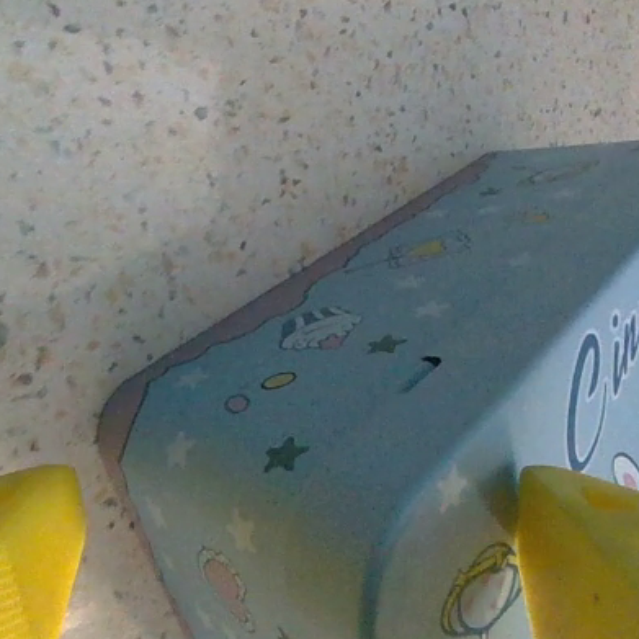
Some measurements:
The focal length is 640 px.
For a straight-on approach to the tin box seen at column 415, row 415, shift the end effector 0.7 in to the right and 0.5 in up.
